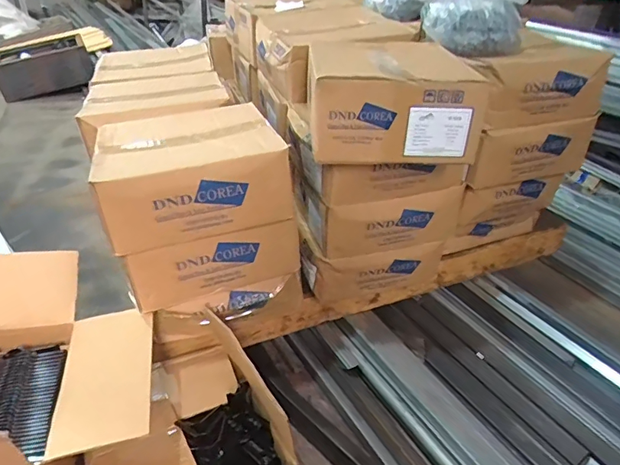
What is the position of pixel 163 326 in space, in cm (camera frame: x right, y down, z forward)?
(-29.0, 18.6, 92.4)

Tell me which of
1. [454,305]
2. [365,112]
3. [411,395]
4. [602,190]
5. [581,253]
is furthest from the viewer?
[602,190]

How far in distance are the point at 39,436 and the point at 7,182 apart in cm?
134.9

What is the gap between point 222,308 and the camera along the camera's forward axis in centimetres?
88.8

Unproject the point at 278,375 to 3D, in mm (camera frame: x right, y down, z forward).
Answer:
(-68, 309, 1008)

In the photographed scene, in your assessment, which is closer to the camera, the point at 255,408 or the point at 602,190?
the point at 255,408

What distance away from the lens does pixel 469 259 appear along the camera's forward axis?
123.0 centimetres

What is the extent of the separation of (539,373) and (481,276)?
1.045 feet

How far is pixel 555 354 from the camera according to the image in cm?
106.9

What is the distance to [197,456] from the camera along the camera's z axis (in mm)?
768

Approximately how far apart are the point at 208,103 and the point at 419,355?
2.352ft

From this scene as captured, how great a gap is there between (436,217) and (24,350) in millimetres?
831

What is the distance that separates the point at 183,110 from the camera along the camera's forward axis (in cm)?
92.4

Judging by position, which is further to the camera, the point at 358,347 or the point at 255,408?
the point at 358,347

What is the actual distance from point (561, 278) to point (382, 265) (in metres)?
0.77

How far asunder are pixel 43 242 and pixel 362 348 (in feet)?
3.20

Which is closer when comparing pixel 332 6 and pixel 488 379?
pixel 488 379

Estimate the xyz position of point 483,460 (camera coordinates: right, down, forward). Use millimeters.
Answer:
(312, 411, 837)

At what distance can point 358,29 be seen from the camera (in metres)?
1.10

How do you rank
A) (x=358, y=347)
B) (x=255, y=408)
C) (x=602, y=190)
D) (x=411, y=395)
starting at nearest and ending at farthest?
1. (x=255, y=408)
2. (x=411, y=395)
3. (x=358, y=347)
4. (x=602, y=190)

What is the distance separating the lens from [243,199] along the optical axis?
2.524 feet

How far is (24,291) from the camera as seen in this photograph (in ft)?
2.71

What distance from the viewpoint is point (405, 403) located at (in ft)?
3.13
